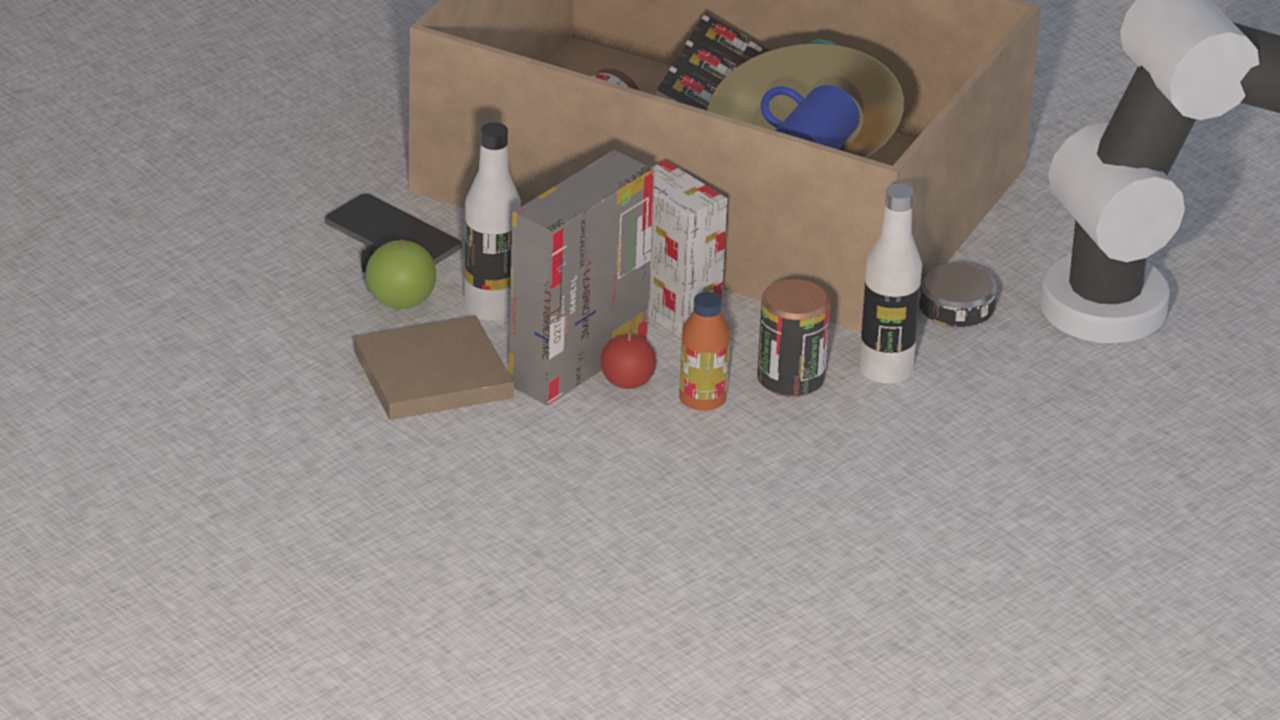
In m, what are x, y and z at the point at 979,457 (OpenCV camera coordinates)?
(0.363, 0.104, 5.109)

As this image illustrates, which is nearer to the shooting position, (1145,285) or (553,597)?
(553,597)

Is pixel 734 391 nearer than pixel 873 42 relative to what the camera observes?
Yes

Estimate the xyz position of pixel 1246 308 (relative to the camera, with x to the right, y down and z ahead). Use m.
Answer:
(0.680, -0.058, 5.356)

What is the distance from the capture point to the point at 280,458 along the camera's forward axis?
5065 mm

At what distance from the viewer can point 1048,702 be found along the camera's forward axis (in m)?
4.775

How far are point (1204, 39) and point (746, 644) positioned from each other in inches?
33.25

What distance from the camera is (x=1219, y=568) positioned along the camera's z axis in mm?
4964

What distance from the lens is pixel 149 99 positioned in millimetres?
5635

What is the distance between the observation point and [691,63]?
5512 mm

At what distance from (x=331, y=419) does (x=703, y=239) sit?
0.453 meters

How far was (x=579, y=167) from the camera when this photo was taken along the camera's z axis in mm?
5357

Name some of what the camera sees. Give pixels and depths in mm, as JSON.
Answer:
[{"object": "phone", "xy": [389, 226], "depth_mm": 5418}]

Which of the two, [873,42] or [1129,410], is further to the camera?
[873,42]

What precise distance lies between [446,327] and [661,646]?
0.572 m

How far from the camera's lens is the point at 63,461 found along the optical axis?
5.048m

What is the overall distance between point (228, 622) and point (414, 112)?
82.2 centimetres

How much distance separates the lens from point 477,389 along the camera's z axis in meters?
5.144
